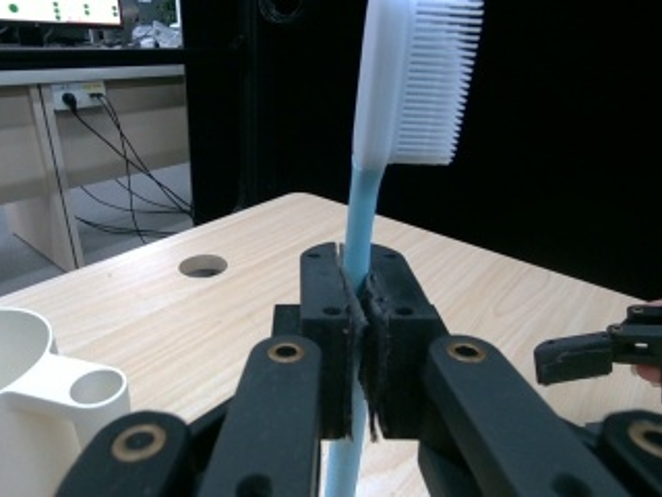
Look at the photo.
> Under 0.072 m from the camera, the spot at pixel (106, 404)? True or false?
false
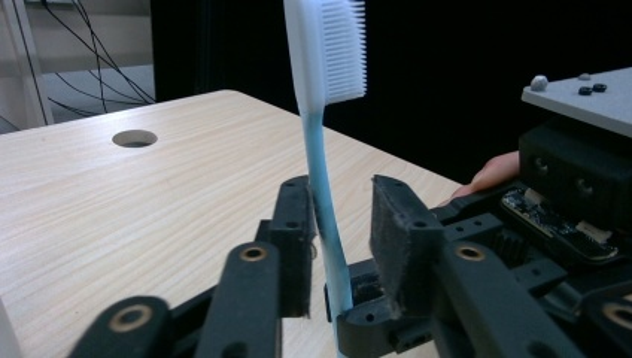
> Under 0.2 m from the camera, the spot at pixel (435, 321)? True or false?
true
